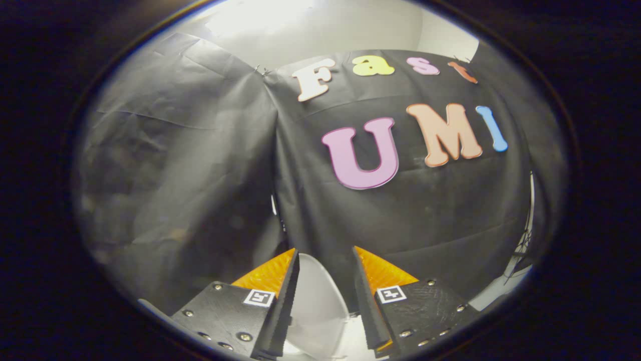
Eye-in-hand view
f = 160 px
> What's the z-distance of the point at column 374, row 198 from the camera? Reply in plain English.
Somewhere near 25.7 in.
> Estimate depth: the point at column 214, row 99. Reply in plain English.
Estimated at 19.0 in.
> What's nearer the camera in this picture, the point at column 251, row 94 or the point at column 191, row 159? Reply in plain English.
The point at column 191, row 159, it seems.
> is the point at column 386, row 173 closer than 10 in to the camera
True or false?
False.
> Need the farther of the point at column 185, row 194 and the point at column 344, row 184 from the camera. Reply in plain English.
It's the point at column 344, row 184.
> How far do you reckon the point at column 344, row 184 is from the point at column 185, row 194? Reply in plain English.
23.0 in or so.
